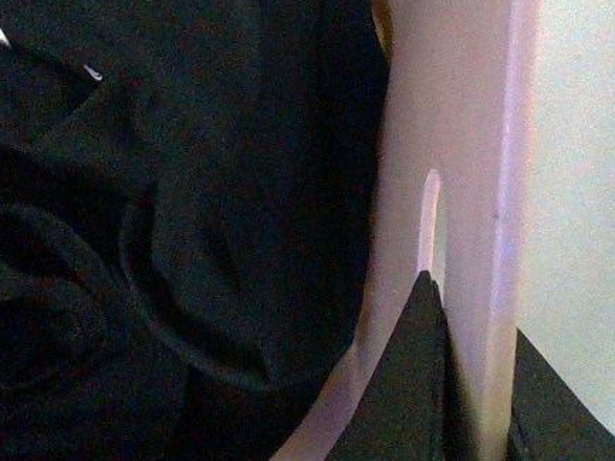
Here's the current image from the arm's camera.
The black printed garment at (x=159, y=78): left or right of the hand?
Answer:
Left.
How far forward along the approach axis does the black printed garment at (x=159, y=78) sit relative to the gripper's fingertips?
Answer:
Approx. 12.7 centimetres.
